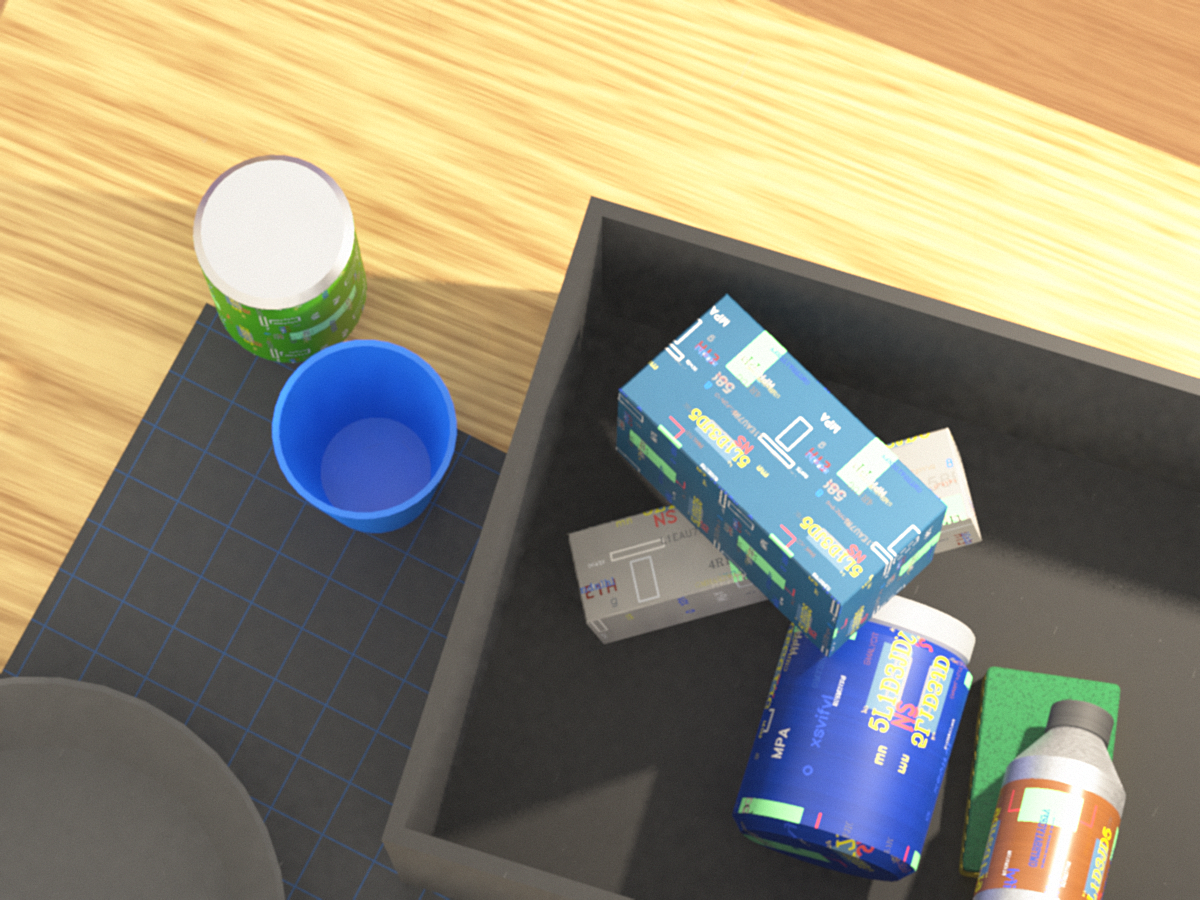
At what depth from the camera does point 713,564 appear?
172.2cm

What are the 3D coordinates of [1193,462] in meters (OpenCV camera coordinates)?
(0.278, 0.006, 1.757)

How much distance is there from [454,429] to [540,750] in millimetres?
168

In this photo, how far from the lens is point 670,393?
5.439ft

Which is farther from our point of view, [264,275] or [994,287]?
[994,287]

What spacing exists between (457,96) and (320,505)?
252mm

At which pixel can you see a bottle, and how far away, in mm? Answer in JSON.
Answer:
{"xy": [1056, 813], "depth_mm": 1687}

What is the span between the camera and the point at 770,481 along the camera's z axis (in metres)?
1.644

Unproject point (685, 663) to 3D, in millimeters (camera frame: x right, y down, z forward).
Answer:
(41, 102, 1788)

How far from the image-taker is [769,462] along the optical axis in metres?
1.647

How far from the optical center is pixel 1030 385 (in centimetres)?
171.5

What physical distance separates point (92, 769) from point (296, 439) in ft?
0.609

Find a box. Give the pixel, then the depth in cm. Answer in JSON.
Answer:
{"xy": [778, 475], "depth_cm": 164.5}

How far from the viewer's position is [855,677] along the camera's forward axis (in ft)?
5.573

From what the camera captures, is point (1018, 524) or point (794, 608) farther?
point (1018, 524)

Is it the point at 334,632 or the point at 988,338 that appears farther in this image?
the point at 334,632

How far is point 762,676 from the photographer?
5.862 ft

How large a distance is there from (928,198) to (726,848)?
0.336 meters

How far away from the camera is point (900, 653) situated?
1701mm
